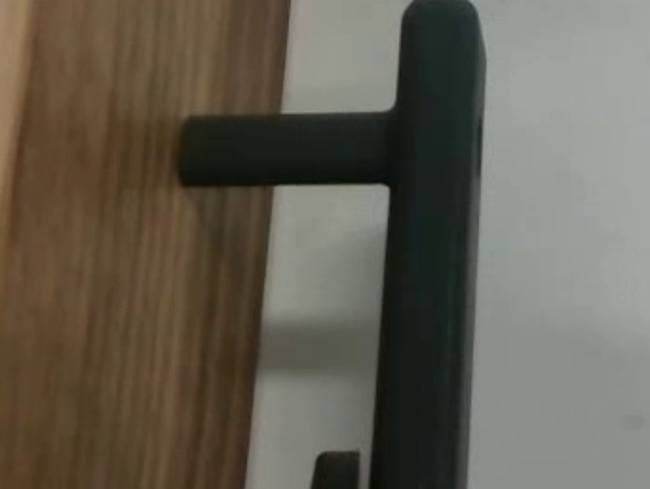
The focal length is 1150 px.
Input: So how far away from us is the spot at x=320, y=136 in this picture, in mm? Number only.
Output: 201
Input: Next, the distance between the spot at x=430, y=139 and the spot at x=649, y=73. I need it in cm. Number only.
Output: 10.9
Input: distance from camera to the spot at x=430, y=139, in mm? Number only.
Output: 185
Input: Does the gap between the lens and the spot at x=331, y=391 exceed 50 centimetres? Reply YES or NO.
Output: NO
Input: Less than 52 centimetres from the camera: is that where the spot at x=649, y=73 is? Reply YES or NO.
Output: YES
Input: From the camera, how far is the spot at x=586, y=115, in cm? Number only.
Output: 27.4
